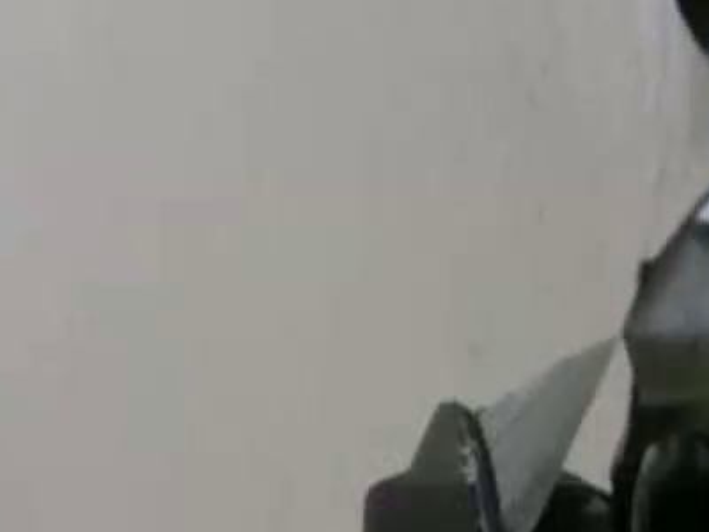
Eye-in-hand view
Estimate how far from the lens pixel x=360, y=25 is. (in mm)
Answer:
about 296 millimeters
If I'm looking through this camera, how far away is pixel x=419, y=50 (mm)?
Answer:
about 275 millimeters
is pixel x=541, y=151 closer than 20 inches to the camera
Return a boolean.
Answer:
true
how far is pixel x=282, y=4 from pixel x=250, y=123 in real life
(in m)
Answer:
about 0.045 meters
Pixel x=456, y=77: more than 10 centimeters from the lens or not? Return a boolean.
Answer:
true
